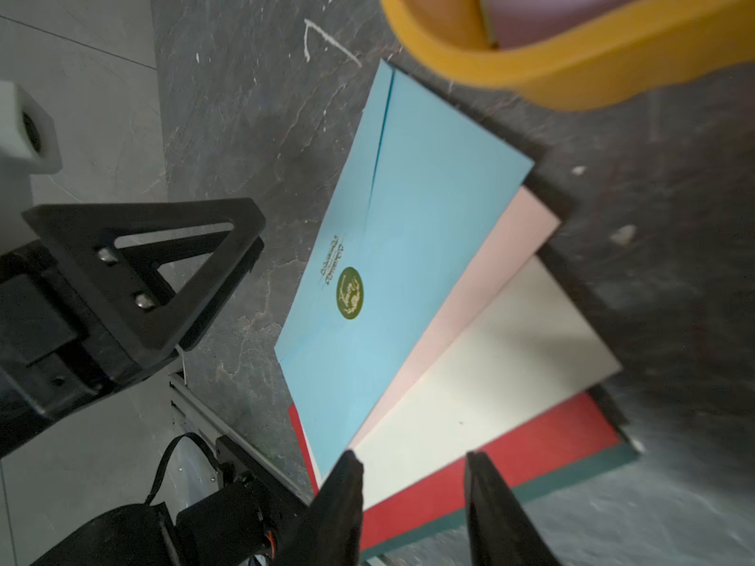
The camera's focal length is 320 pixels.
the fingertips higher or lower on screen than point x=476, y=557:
higher
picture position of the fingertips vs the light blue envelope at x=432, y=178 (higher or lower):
lower
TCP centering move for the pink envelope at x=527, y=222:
42 mm to the right; 52 mm up
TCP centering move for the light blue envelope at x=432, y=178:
6 mm to the right; 62 mm up
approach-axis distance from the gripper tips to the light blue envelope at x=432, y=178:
98 mm
